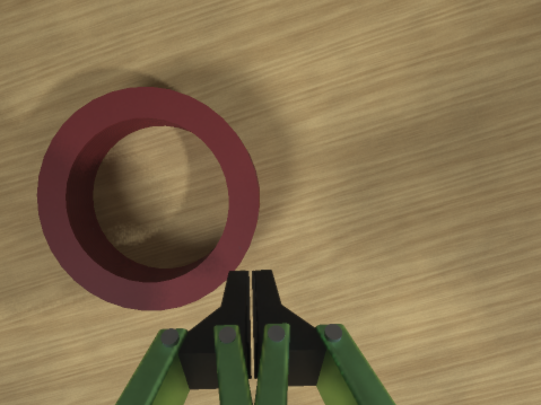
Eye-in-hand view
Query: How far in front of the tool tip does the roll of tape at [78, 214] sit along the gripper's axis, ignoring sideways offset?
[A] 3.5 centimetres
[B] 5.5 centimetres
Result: B
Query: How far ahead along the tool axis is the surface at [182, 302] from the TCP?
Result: 2.1 centimetres
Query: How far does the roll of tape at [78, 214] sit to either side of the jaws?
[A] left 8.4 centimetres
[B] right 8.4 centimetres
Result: A
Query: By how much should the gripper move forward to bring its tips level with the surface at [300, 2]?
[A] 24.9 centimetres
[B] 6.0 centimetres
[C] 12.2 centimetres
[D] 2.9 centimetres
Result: C
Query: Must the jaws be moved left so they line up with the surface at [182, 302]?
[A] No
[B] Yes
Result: B
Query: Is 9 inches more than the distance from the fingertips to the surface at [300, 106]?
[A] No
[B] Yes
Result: B
